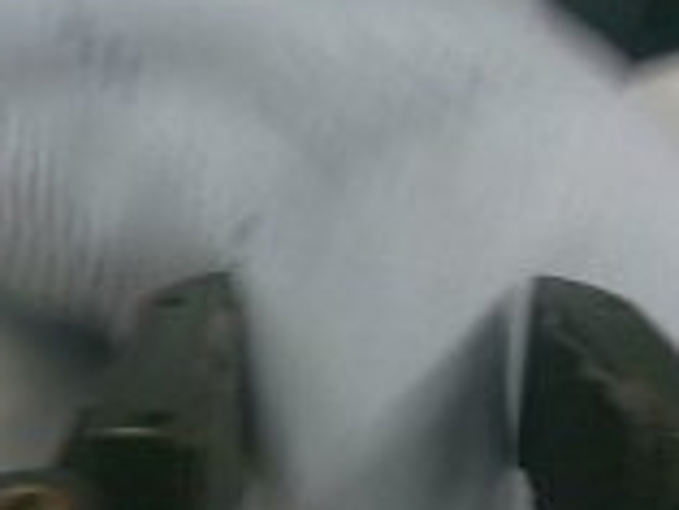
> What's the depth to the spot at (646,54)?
Approximately 7.1 inches
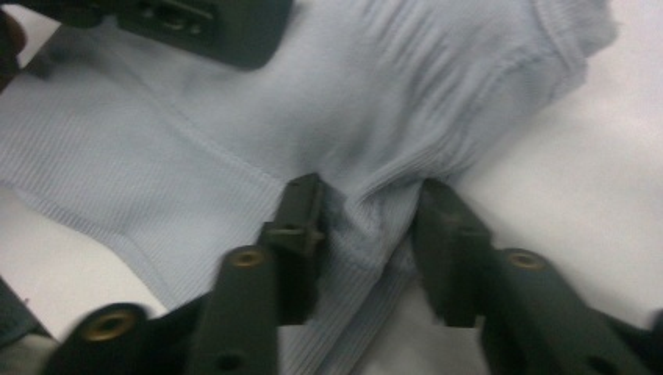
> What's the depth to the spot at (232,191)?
Approximately 4.3 inches
